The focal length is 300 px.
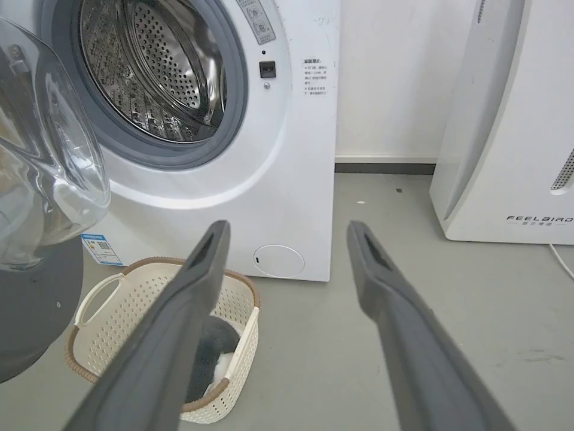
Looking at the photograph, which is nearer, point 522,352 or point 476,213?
point 522,352

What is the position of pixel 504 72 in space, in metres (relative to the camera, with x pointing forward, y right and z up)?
(0.518, 0.391, 0.257)

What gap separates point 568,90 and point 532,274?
41.4 cm

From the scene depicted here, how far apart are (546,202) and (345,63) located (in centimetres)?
60.1

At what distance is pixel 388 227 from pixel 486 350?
0.375m

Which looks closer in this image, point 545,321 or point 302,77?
point 302,77

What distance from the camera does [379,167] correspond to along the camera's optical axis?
1031mm

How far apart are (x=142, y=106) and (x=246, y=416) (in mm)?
765

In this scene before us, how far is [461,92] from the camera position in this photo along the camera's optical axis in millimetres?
667

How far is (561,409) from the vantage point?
0.474 meters

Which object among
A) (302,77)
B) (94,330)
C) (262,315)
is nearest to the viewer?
(302,77)

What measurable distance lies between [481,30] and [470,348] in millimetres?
618

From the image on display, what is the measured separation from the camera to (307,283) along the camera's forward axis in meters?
0.714

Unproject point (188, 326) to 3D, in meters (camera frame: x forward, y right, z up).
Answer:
(0.075, -0.025, -0.028)

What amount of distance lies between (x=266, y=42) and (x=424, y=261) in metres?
0.620

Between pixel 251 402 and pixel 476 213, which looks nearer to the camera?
pixel 251 402

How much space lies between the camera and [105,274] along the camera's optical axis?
776mm

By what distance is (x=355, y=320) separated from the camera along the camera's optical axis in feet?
2.078

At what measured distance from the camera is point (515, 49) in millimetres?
475

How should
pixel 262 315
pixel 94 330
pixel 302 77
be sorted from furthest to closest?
1. pixel 262 315
2. pixel 94 330
3. pixel 302 77

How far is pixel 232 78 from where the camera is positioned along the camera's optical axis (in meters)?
0.422

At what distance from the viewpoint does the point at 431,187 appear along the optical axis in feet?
2.910

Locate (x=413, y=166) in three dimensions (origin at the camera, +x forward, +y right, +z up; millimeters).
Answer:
(1012, 433, 168)
